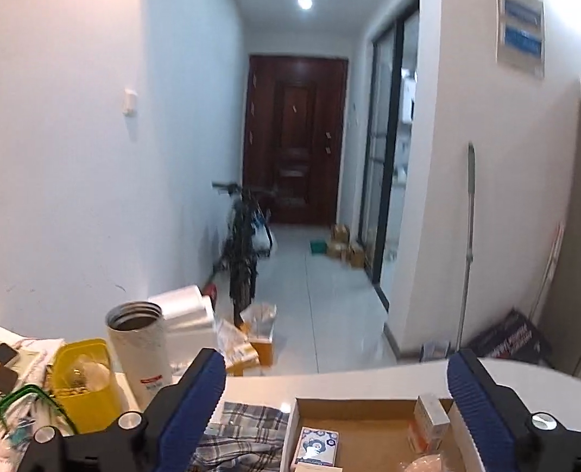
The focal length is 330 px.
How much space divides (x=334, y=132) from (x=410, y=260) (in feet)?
9.072

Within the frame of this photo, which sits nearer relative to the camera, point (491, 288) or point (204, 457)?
point (204, 457)

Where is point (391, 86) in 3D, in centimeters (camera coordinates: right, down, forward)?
(73.2, -116.6, 229.8)

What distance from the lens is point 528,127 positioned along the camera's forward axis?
4.366 ft

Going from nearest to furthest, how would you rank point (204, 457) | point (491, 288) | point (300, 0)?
point (204, 457)
point (491, 288)
point (300, 0)

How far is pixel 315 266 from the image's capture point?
3083mm

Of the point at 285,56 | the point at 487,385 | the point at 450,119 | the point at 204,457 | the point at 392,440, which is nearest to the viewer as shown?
the point at 487,385

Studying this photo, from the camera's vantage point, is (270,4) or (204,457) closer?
(204,457)

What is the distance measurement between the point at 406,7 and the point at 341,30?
1.707 metres

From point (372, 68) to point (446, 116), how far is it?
6.185ft

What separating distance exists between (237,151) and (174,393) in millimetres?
3795

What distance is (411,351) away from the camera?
1685 millimetres

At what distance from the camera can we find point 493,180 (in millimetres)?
1412

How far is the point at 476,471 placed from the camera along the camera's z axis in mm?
280

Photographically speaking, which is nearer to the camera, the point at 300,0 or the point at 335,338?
the point at 335,338

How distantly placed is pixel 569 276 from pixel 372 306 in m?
1.413

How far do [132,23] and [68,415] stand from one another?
1254 millimetres

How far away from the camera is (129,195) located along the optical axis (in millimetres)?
1229

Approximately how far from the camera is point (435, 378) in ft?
1.732

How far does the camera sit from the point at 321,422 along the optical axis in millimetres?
428

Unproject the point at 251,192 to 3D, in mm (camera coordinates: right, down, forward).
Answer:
(-246, -268, 2048)

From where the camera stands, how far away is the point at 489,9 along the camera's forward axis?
3.837 feet

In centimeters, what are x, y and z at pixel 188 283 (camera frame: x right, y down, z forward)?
(-65.9, 29.1, 206.4)
